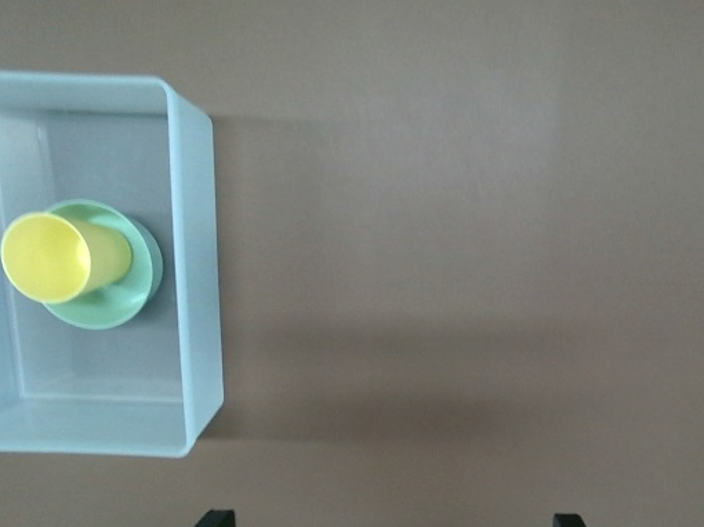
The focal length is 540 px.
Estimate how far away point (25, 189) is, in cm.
53.4
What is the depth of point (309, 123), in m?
0.520
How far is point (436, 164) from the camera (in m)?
0.527
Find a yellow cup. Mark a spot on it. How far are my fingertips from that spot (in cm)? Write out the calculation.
Where the fingertips would meet: pixel (397, 521), depth ≈ 16.4 cm
Yellow cup: pixel (60, 258), depth ≈ 46.7 cm
Forward = object depth − fingertip depth = 46.7 − 16.4 = 30.3 cm
Right of the fingertips ≈ -31.6 cm
Down from the fingertips ≈ -11.6 cm
Distance = √(forward² + right² + down²) = √(30.3² + (-31.6)² + (-11.6)²) = 45.3 cm
